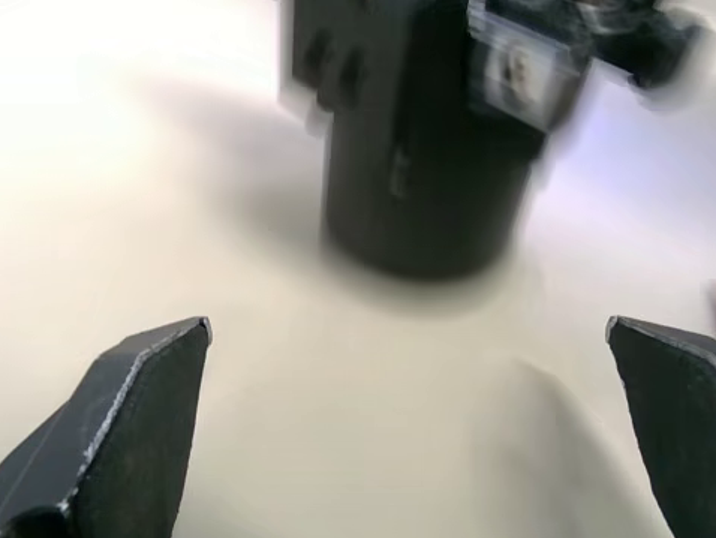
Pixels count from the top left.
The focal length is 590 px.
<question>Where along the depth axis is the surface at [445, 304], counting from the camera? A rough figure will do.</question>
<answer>Approx. 14 centimeters</answer>
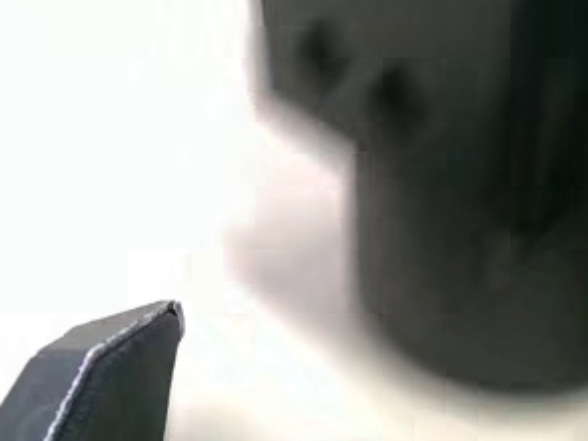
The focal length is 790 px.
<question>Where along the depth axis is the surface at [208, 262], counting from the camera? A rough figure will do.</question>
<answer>Approx. 13 centimeters</answer>
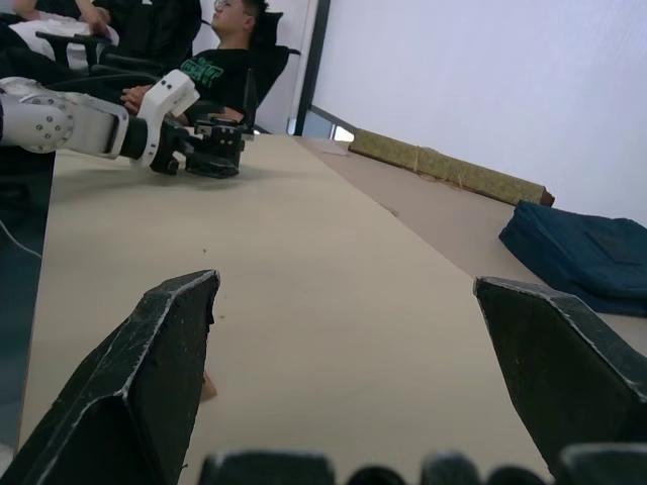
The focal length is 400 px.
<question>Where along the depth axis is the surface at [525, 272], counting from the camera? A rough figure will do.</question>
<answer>Approx. 48 centimeters</answer>
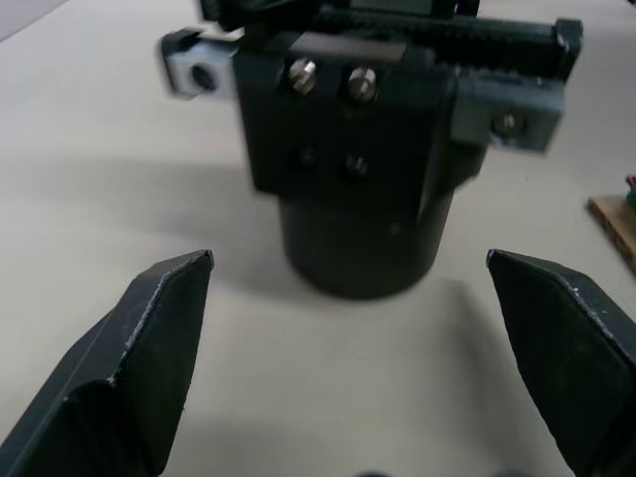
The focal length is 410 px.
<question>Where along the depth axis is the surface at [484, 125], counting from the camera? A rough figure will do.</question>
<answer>Approx. 7 centimeters</answer>
